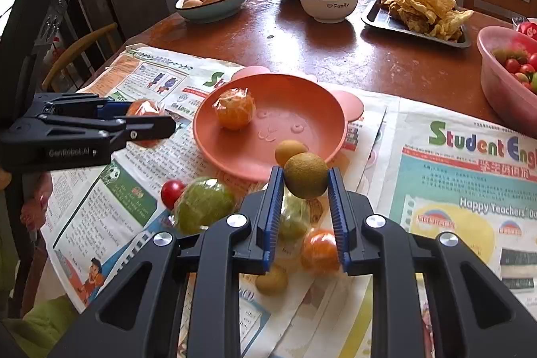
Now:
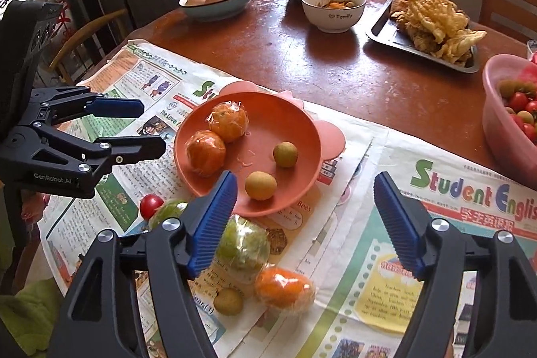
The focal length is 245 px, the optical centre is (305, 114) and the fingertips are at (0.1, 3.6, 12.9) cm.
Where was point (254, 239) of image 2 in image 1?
[295, 202]
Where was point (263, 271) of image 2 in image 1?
[309, 234]
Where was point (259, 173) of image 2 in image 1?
[288, 141]
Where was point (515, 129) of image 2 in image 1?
[515, 83]
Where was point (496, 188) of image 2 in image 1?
[506, 141]
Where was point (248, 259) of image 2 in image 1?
[293, 223]
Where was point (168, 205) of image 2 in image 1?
[195, 184]
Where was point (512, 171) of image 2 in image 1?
[517, 125]
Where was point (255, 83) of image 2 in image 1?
[267, 67]
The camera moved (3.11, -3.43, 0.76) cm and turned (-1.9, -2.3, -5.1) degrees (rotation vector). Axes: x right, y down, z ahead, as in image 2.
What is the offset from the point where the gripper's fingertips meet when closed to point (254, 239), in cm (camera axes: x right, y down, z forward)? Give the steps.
Same point in image 1: (295, 202)
Lens distortion: too large to triangulate
Depth by eye: about 15.5 cm
Right of the camera: about -3.6 cm
Down from the camera: about 8.9 cm
Offset = (right, down, depth) - fingertips = (-3.6, 8.9, 15.5) - (0.1, 3.6, 12.9) = (-3.7, 5.3, 2.6) cm
Is that point where the fingertips would close? no
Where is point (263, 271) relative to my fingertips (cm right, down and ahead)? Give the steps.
Same point in image 1: (309, 234)
Lens distortion: too large to triangulate
Depth by eye: about 14.2 cm
Right of the camera: about -2.9 cm
Down from the camera: about 10.8 cm
Offset = (right, down, depth) - fingertips = (-2.9, 10.8, 14.2) - (0.1, 3.6, 12.9) = (-3.0, 7.2, 1.3) cm
Is that point where the fingertips would close? no
